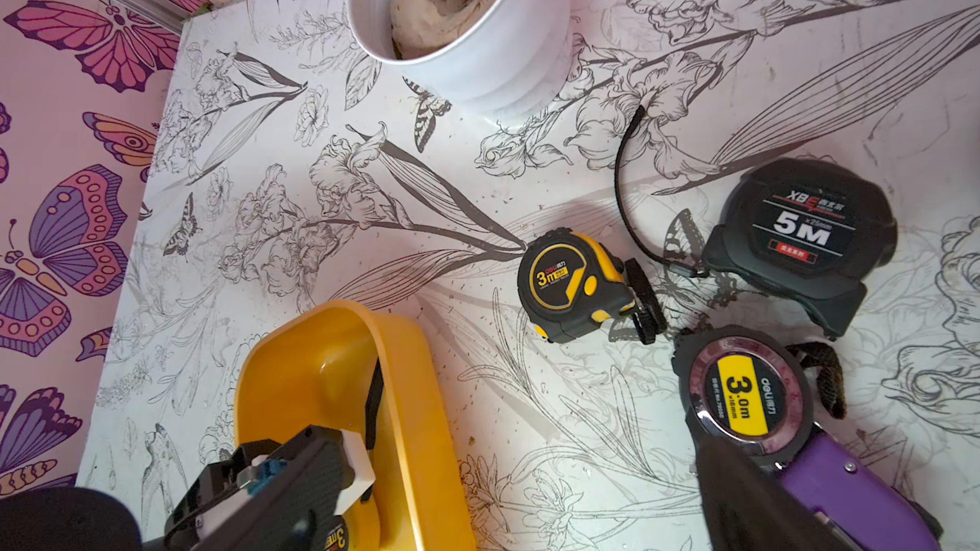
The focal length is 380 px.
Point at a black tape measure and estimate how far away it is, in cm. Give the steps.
Position in the image: (578, 288)
Edges: (517, 285), (650, 286)
Apparent span = √((650 - 517)² + (286 - 285)²) = 133 px
True span ≈ 8.3 cm
Distance = focal length × true span / apparent span = 380 × 8.3 / 133 = 23.7 cm
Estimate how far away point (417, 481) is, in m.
0.22
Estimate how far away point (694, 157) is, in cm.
24.3
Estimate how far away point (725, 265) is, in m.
0.19
